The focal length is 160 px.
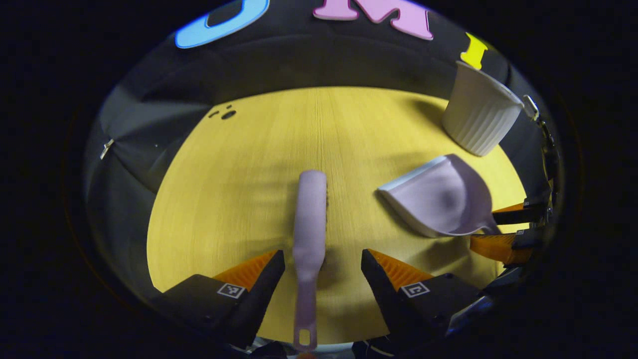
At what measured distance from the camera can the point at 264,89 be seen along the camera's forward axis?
1.453 ft

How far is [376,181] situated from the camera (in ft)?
0.811

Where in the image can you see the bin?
[478,122]

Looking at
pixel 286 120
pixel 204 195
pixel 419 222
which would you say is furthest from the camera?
pixel 286 120

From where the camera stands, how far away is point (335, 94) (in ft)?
1.354

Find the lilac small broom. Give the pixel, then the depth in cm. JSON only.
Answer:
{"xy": [309, 224], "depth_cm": 16.6}

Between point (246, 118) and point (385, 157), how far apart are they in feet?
1.207

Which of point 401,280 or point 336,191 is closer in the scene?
point 401,280

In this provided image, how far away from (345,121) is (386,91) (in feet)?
0.894

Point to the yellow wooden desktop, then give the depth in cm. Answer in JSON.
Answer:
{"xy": [249, 164], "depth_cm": 28.4}

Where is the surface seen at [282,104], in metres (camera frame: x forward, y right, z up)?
(0.397, -0.102, 0.250)

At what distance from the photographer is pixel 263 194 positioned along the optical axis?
0.248m

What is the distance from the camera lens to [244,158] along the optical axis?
0.965 feet

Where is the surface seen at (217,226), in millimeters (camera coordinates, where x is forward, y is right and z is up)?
(219, -169, -83)

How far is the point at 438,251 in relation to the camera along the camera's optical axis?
172mm

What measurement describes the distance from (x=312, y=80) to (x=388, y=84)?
26.6 cm

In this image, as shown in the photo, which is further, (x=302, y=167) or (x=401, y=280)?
(x=302, y=167)

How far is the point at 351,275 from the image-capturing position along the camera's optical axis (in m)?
0.174

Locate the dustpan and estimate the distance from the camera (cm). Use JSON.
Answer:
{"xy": [438, 197], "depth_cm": 22.1}

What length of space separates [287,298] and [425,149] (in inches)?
15.49

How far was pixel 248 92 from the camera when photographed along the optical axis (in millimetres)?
445
